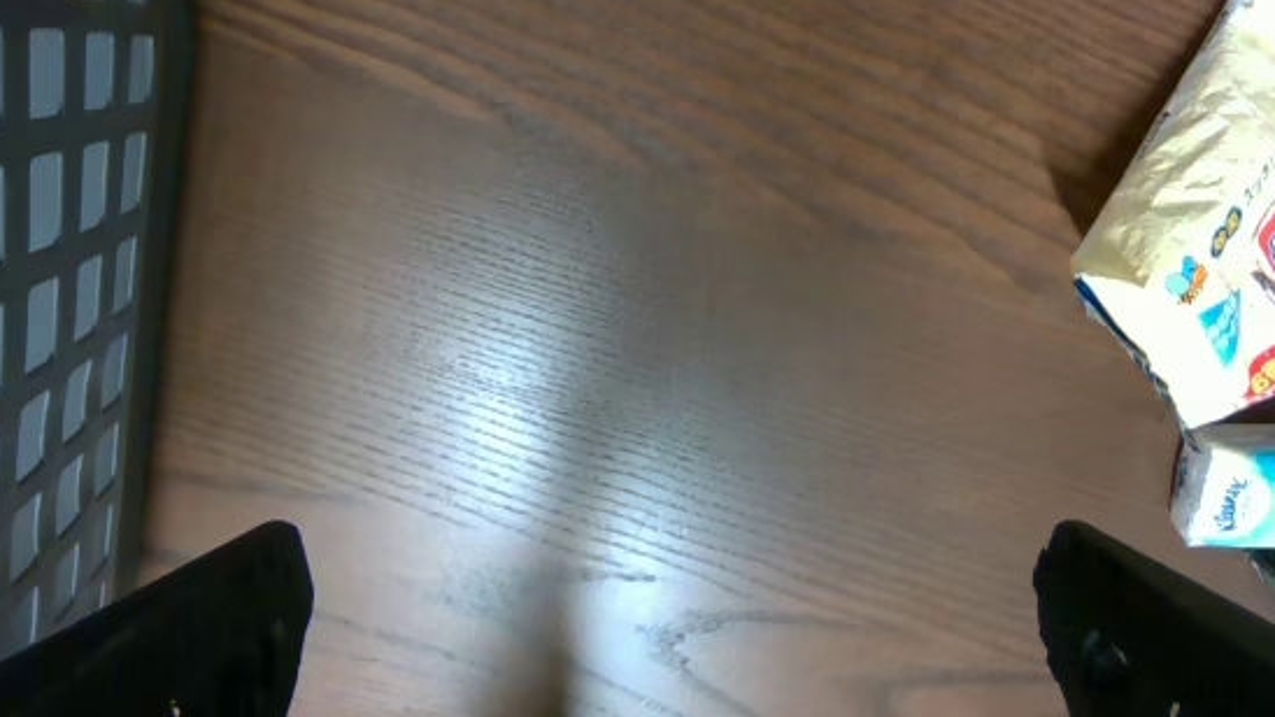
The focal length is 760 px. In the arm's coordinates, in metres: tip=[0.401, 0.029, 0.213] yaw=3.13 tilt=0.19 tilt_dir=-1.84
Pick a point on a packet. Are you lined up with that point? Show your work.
Packet: pixel (1236, 259)
Going straight down, the gripper lands at: (636, 238)
Error right in the picture ≈ 0.211 m
Error up in the picture ≈ 0.004 m
Picture right, in the arm's axes = (cos(yaw), sin(yaw)) = (cos(3.13), sin(3.13)) = (-1.000, 0.012)
Picture up, in the arm's axes = (-sin(yaw), cos(yaw)) = (-0.012, -1.000)
Move = error right × picture right + error up × picture up = 0.211 × (-1.000, 0.012) + 0.004 × (-0.012, -1.000) = (-0.211, -0.001) m
Target = tip + move = (0.401, 0.029) + (-0.211, -0.001) = (0.190, 0.028) m
Length of the move = √((-0.211)² + (-0.001)²) = 0.211 m
Lined up (within 0.02 m)? 0.211 ≥ 0.02, so no
